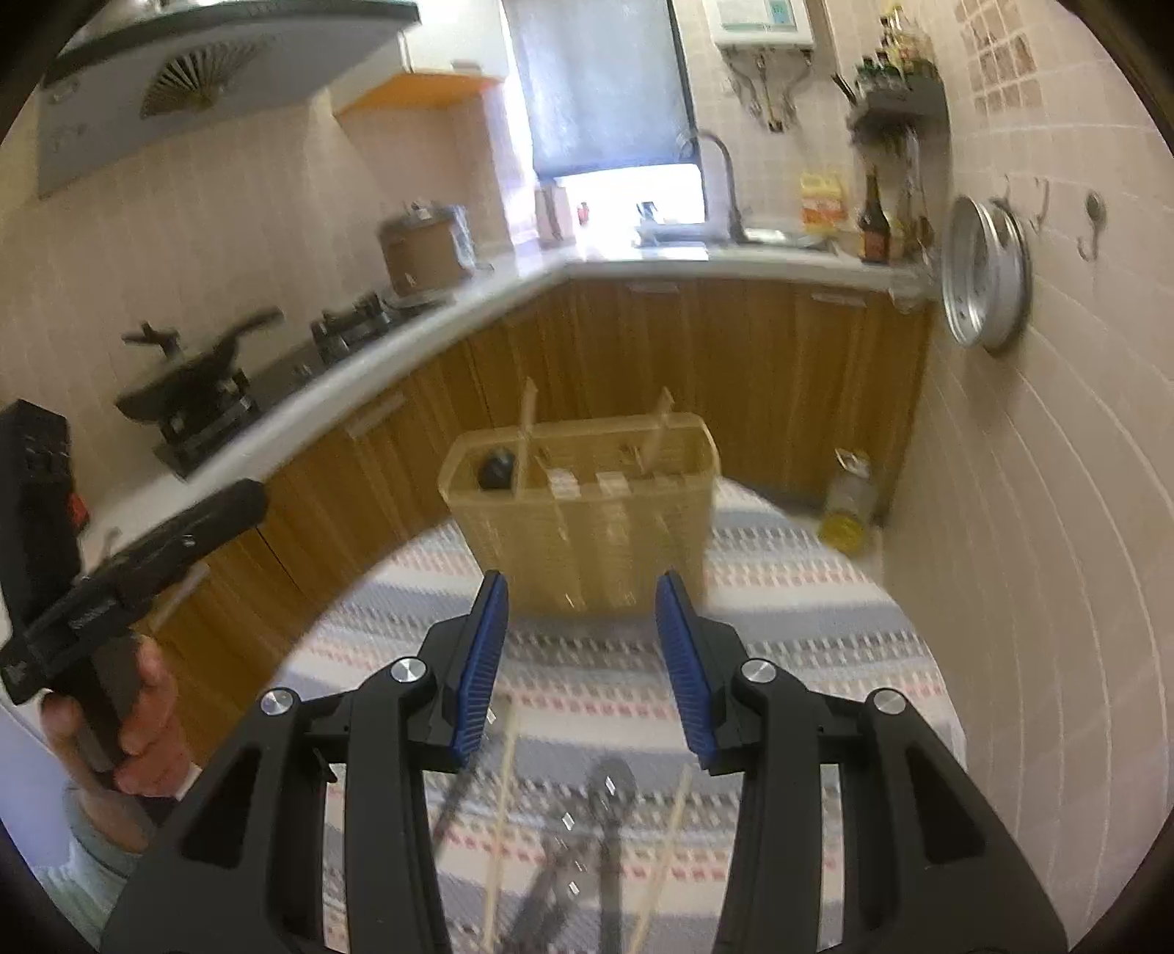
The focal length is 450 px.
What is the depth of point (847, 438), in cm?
115.6
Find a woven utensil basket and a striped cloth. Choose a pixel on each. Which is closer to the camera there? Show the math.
Woven utensil basket: pixel (609, 505), depth ~ 29.1 cm
Striped cloth: pixel (585, 697), depth ~ 32.3 cm
Compare the depths: 29.1 < 32.3
Closer to the camera: woven utensil basket
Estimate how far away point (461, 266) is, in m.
1.157
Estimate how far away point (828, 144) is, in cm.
105.0
